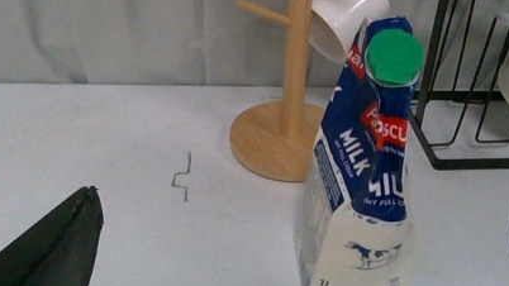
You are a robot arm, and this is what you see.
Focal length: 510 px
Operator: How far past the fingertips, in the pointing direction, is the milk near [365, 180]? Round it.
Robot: about 0.16 metres
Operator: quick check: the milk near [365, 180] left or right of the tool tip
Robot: right
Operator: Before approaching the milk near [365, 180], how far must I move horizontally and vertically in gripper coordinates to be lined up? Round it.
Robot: right 0.06 metres / down 0.13 metres
